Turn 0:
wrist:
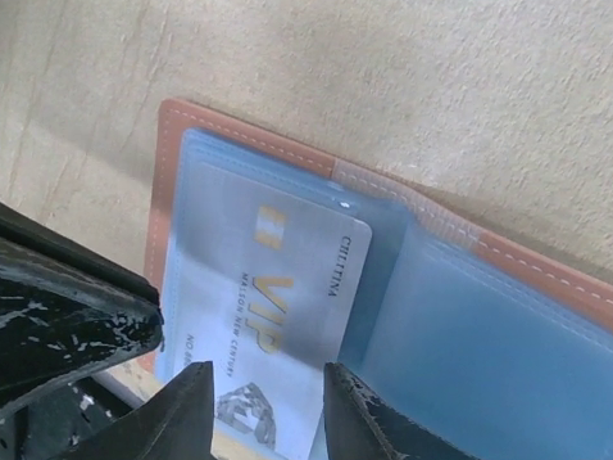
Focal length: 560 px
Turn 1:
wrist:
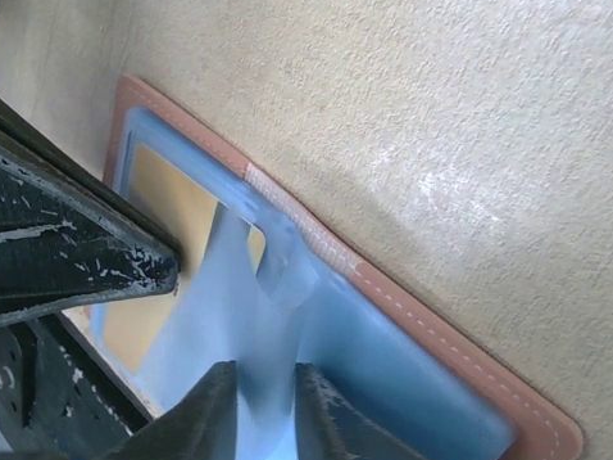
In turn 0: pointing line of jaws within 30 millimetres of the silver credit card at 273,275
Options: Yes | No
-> Yes
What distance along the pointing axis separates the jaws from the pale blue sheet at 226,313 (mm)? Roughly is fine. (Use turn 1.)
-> 24 millimetres
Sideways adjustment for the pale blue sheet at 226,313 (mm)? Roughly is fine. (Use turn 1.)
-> Left 12 millimetres
